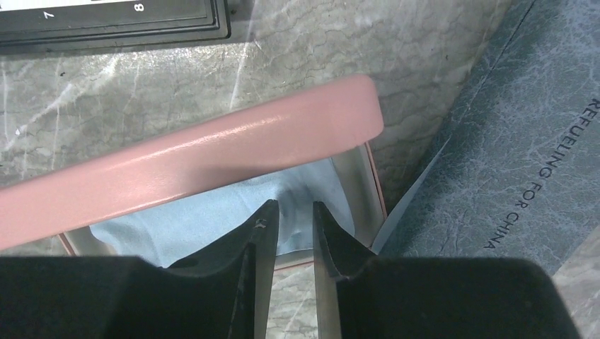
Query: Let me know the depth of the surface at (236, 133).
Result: The estimated depth of the surface at (236, 133) from the camera is 6 cm.
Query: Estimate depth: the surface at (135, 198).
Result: Along the camera's viewing axis, the surface at (135, 198) is 7 cm out.
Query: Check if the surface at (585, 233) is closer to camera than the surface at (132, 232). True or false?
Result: true
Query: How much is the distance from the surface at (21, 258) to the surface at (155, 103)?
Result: The direct distance between the surface at (21, 258) and the surface at (155, 103) works out to 13 cm.
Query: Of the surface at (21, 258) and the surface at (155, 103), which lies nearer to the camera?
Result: Looking at the surface at (21, 258) and the surface at (155, 103), the camera sits closer to the surface at (21, 258).
